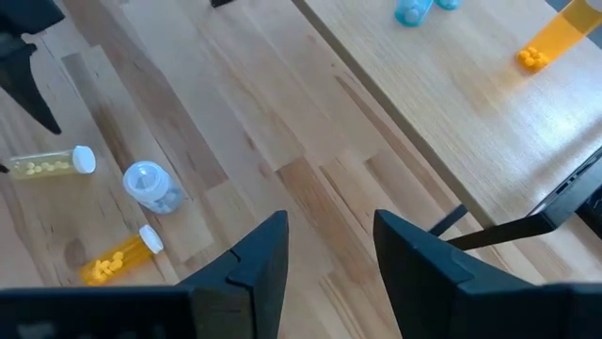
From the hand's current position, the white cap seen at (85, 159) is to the left.
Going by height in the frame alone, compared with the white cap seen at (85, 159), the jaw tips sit lower.
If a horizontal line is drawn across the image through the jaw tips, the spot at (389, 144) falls above it.
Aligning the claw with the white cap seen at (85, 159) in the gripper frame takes 22.8 centimeters left and 3.9 centimeters down.
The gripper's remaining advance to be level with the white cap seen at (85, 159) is 18.2 centimeters.
